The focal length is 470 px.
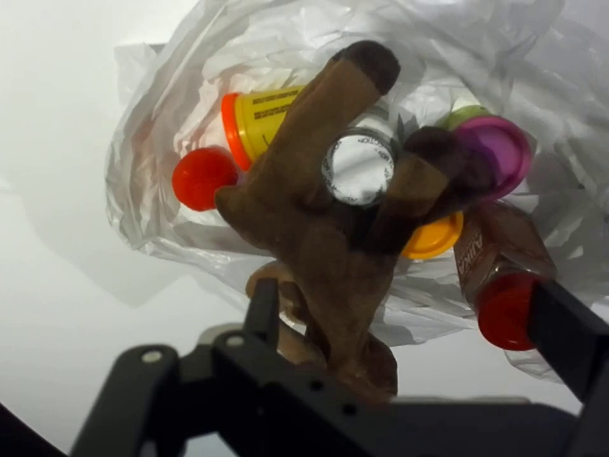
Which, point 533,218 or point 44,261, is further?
point 44,261

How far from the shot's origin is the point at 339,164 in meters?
0.246

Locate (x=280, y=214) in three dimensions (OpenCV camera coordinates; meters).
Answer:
(-0.012, -0.006, 0.223)

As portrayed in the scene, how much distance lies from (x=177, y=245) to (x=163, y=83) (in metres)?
0.107

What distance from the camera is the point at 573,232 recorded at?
0.915 ft

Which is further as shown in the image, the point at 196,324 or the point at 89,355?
the point at 89,355

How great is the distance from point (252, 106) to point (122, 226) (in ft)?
0.389

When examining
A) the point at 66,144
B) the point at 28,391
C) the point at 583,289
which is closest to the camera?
the point at 583,289

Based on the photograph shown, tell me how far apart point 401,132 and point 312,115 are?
0.313 feet

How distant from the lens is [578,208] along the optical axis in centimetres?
28.3

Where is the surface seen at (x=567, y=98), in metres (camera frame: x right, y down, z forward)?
(0.147, -0.073, 0.257)

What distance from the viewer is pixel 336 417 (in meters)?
0.082

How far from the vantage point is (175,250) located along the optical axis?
32.3 centimetres

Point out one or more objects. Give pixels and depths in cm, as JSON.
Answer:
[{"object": "plush toy", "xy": [315, 229], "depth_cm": 22.7}]

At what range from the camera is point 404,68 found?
0.271 m

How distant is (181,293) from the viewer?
0.426 m

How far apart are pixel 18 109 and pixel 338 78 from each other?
28.5 centimetres

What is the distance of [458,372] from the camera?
0.410 meters
